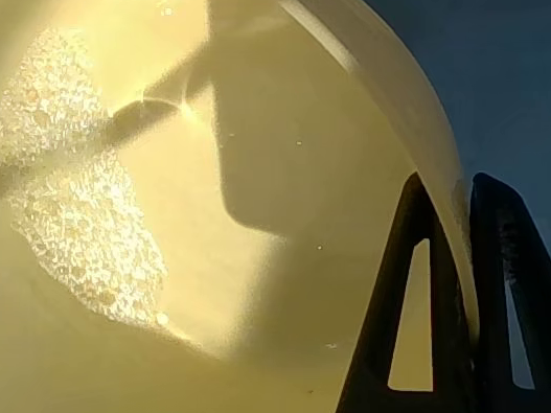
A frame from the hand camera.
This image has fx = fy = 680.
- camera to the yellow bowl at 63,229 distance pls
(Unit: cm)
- The yellow bowl at 63,229 sits about 17.1 centimetres away.
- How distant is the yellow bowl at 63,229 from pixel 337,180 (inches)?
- Somewhere around 2.6 inches.
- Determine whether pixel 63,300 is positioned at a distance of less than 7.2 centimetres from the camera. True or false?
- False.
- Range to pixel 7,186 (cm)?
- Depth: 16.7 centimetres.
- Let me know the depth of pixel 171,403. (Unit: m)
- About 0.164 metres.
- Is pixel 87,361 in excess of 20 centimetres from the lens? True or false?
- False.
